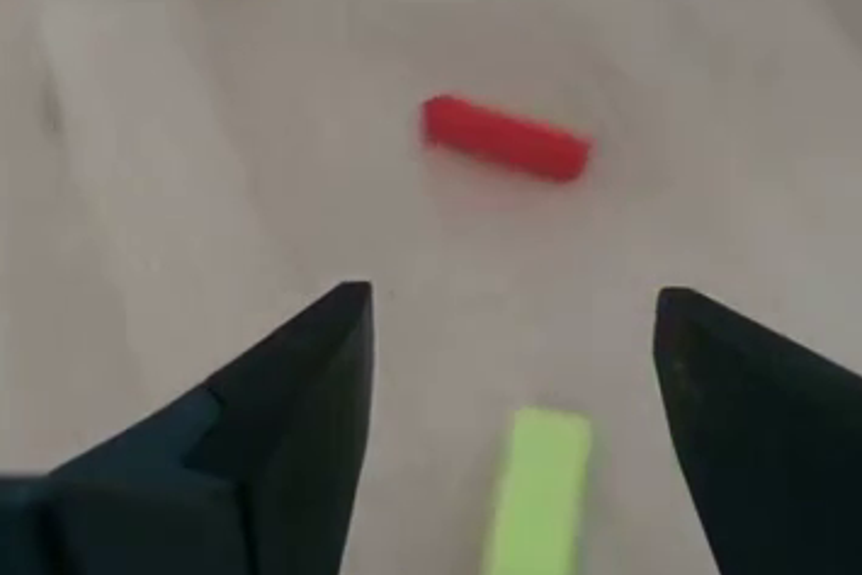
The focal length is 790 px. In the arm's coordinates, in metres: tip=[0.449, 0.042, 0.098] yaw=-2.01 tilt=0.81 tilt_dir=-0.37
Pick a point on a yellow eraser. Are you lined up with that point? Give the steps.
Yellow eraser: at (532, 513)
Going straight down, the gripper lands at: (506, 448)
Offset right in the picture ≈ 0.006 m
Offset up in the picture ≈ -0.015 m
Picture right, in the arm's axes = (cos(yaw), sin(yaw)) = (cos(-2.01), sin(-2.01)) = (-0.425, -0.905)
Picture up, in the arm's axes = (-sin(yaw), cos(yaw)) = (0.905, -0.425)
Move = offset right × picture right + offset up × picture up = 0.006 × (-0.425, -0.905) + (-0.015) × (0.905, -0.425) = (-0.016, 0.001) m
New position = tip + move = (0.449, 0.042) + (-0.016, 0.001) = (0.433, 0.043) m
Length of the move = √((-0.016)² + 0.001²) = 0.016 m
Lined up (within 0.02 m)? 0.016 < 0.02, so yes
